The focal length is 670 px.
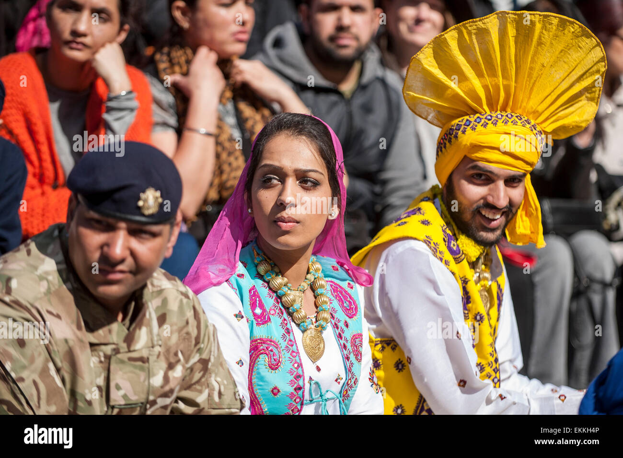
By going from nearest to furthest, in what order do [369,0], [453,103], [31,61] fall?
[453,103] < [31,61] < [369,0]

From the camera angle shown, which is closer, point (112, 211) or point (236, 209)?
point (112, 211)

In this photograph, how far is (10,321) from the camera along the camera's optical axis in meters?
1.82

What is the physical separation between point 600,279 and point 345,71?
7.64ft

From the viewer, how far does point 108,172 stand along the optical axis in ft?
6.06

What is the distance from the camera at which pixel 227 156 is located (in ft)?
13.1

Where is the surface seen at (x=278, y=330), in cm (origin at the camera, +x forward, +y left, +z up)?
(247, 12, -37)

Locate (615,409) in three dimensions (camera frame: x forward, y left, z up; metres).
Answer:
(2.53, -1.15, -0.68)

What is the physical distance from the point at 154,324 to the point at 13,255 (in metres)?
0.46

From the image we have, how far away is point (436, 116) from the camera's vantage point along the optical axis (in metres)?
3.14

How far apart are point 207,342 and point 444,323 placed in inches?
42.3

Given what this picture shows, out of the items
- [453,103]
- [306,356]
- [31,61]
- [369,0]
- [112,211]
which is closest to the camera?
[112,211]

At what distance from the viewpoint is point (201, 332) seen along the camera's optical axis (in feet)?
6.97

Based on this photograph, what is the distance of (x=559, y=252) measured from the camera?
180 inches

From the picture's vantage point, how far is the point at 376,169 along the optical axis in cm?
447

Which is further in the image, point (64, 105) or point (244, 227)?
point (64, 105)

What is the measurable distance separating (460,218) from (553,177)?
249 cm

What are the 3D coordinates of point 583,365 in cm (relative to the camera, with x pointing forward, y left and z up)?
(473, -193, -97)

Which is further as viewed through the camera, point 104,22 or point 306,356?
point 104,22

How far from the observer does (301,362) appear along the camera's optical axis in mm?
2461

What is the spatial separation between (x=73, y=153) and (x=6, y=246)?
35.0 inches

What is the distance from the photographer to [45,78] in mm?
3670

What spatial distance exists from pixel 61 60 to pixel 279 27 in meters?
1.57
